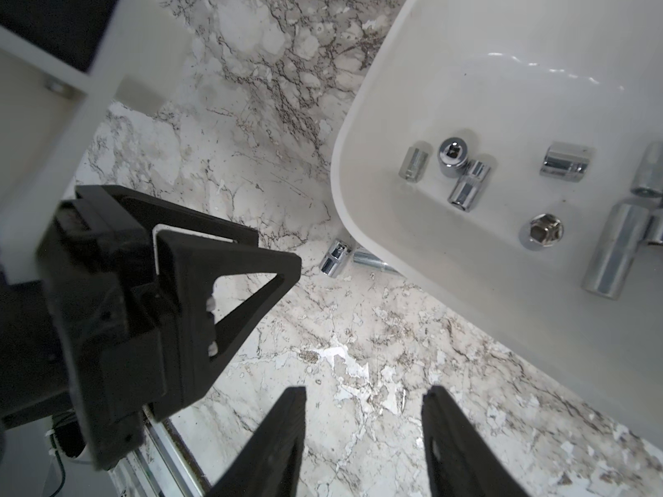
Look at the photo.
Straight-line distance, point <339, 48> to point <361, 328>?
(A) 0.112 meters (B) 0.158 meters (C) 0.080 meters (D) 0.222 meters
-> D
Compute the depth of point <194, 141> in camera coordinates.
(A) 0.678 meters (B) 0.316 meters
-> B
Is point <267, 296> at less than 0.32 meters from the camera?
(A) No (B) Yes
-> B
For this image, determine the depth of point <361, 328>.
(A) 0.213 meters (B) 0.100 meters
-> A
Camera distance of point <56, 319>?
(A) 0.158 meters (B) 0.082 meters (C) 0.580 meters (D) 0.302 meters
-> B
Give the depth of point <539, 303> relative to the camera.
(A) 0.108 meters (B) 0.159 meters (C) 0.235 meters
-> B
